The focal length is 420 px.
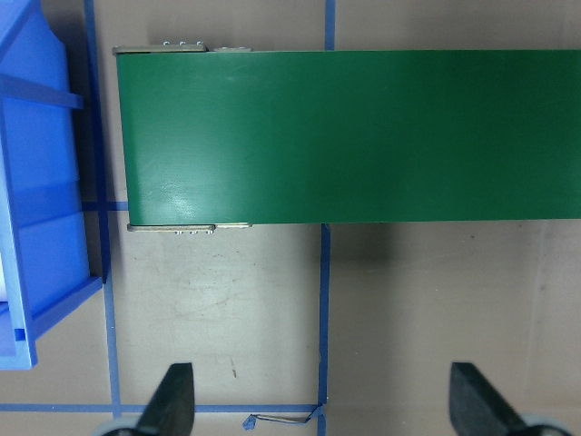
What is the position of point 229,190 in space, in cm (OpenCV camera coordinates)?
(-5.8, -2.7, 38.1)

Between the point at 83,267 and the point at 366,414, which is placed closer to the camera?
the point at 83,267

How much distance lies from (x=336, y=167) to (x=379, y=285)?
0.16 meters

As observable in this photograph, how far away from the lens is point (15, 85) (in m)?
0.32

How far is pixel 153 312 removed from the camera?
0.47m

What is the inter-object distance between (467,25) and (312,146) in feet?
0.70

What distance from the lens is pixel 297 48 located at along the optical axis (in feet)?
1.40

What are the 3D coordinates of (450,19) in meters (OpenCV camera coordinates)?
(0.159, -0.202, 0.424)

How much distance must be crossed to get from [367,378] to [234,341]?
159mm

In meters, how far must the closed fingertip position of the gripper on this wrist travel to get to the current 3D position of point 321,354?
0.34

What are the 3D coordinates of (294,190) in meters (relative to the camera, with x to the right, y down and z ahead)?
(0.002, -0.027, 0.381)

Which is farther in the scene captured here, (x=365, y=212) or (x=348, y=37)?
(x=348, y=37)

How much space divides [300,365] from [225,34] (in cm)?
36.8

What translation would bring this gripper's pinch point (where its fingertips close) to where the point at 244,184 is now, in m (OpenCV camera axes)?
(-0.056, -0.089, 0.220)

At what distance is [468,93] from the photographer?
36.9cm

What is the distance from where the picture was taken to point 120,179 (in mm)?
446

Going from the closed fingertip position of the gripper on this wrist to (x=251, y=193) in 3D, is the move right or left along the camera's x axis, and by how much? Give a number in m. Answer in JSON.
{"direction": "left", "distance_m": 0.050}

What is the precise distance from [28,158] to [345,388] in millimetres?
399

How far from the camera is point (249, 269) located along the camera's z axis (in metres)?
0.46

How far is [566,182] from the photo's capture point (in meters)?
0.38

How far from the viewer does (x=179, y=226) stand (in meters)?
0.39

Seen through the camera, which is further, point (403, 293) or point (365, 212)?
point (403, 293)

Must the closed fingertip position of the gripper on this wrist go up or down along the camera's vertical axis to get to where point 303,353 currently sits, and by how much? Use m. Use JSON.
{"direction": "down", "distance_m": 0.096}

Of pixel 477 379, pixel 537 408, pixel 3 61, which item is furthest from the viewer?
pixel 537 408

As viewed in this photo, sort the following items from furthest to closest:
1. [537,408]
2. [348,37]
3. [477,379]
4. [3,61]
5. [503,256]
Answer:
[537,408], [503,256], [348,37], [3,61], [477,379]

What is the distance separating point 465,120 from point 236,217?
222 mm

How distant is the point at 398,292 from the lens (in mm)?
471
